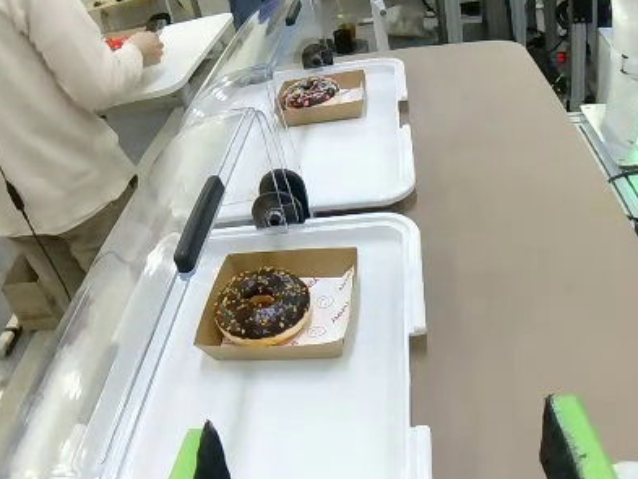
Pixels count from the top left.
Give me the depth of the sprinkled donut at <310, 91>. Answer in mm.
Answer:
The sprinkled donut at <310, 91> is at a depth of 915 mm.
Compute the norm of the vector from the sprinkled donut at <310, 91> to the chocolate donut at <265, 306>. Answer in mm.
Answer:
The distance separating the sprinkled donut at <310, 91> and the chocolate donut at <265, 306> is roughly 467 mm.
Is the chocolate donut at <265, 306> less than 400 mm away from where the picture was taken? Yes or no?
Answer:
No.
Find the distance between point <234, 325> and the camera. Answer in mm.
Answer:
Point <234, 325> sits 536 mm from the camera.
I need to know which of point <86, 450> and point <172, 366> is farther from the camera.
Answer:
Depth comparison of point <86, 450> and point <172, 366>: the farther is point <172, 366>.
What's the 3D distance point <234, 325> to point <23, 367>, in mm?
Answer:
The actual distance between point <234, 325> and point <23, 367> is close to 1672 mm.
what is distance of point <184, 26> to the camera
Answer in mm.
Answer:
Point <184, 26> sits 1652 mm from the camera.
